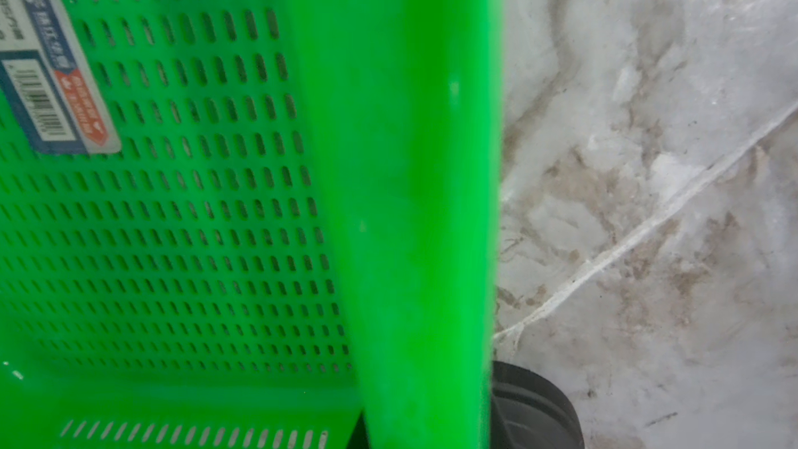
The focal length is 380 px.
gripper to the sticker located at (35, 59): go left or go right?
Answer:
Easy: left.
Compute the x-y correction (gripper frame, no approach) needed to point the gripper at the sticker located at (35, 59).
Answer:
Move 12.3 cm to the left and 6.7 cm up.
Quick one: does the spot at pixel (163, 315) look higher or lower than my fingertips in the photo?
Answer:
In the photo, the spot at pixel (163, 315) appears higher than the fingertips.
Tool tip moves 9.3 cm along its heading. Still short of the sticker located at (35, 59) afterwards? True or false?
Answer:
false
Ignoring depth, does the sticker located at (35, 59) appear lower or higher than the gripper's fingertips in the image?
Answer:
In the image, the sticker located at (35, 59) appears higher than the gripper's fingertips.
